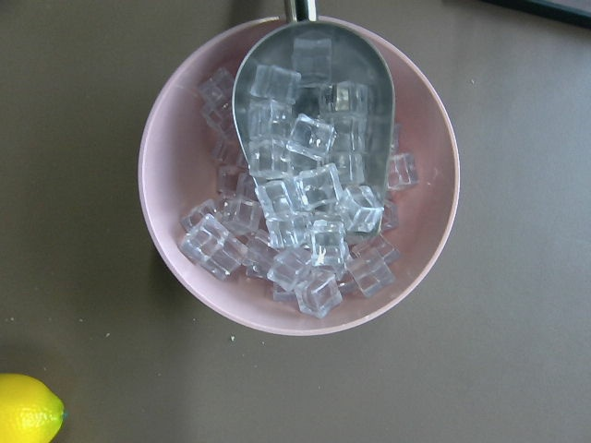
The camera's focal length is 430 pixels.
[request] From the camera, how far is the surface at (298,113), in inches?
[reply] 10.8 inches
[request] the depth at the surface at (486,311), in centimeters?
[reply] 38.2 centimeters
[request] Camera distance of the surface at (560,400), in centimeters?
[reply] 38.9 centimeters
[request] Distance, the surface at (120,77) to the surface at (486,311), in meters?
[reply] 0.372 meters
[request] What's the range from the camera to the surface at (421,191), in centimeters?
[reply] 31.6 centimeters
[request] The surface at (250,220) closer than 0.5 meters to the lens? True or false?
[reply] true
